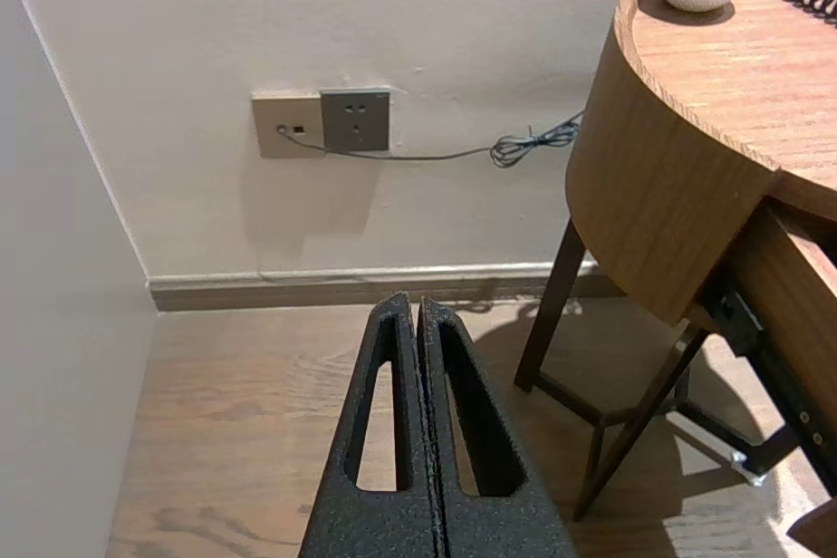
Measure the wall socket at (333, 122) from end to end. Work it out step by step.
True size ≈ 17.5 cm
Endpoints: (255, 128), (389, 118)
Apparent size = √((389 − 255)² + (128 − 118)²) = 134 px
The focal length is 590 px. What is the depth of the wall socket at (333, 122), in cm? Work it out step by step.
Distance = focal length × true size ÷ apparent size = 590 × 17.5 ÷ 134 = 77.1 cm
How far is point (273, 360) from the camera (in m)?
0.98
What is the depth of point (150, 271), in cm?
98.1
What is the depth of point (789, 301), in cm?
37.6
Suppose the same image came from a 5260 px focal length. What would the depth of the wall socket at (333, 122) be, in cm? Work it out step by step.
Distance = focal length × true size ÷ apparent size = 5260 × 17.5 ÷ 134 = 686.9 cm
